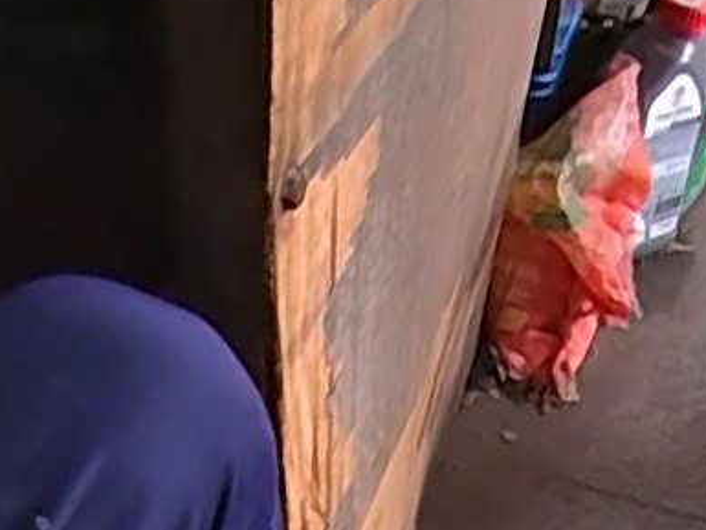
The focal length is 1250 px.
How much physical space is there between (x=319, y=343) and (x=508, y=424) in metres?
0.590

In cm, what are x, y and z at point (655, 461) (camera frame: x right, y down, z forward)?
(23.6, 15.3, 96.8)

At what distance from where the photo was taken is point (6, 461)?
30.8cm

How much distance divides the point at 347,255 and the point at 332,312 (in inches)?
0.81

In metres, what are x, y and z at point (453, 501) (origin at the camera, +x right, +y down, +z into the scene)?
(0.074, 0.174, 0.917)

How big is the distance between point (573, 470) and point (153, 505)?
676 millimetres

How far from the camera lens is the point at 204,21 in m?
0.334

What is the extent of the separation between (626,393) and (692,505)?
139mm

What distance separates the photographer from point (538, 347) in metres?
1.030

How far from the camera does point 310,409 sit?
429mm

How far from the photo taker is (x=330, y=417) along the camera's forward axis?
462 millimetres

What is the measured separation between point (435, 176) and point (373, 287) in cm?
8.9

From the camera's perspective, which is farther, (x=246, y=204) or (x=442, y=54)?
(x=442, y=54)

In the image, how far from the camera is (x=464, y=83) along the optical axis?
22.19 inches

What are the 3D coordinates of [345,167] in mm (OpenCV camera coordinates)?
(-2, -32, 415)

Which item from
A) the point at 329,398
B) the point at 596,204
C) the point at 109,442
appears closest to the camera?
the point at 109,442

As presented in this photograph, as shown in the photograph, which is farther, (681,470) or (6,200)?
(681,470)

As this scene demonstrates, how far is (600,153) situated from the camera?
1.066 m

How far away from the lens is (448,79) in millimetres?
535

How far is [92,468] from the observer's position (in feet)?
1.001

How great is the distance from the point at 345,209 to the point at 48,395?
0.479ft

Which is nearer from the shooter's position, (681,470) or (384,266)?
(384,266)

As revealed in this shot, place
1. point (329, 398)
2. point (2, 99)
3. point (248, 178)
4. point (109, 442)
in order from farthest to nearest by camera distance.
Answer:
point (2, 99) → point (329, 398) → point (248, 178) → point (109, 442)
